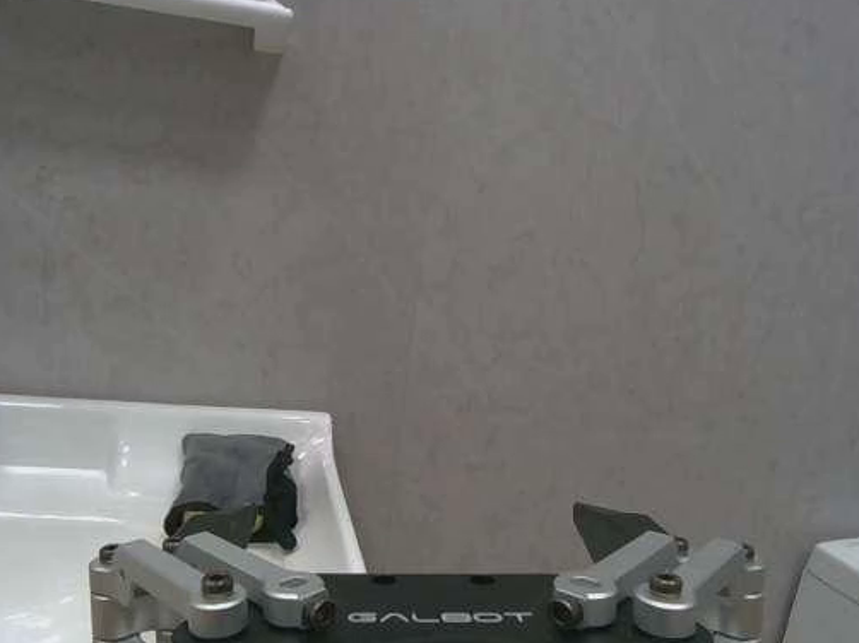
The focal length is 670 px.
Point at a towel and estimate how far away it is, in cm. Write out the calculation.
Location: (231, 489)
Opposite edges: (180, 485), (296, 494)
Span in pixels = sqrt((296 - 180)^2 + (494 - 485)^2) = 116 px
Actual span ≈ 10.1 cm
Depth = focal length * actual span / span in pixels = 670 * 10.1 / 116 = 58.3 cm
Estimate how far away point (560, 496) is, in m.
0.830
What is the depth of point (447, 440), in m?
0.786
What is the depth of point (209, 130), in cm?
65.6
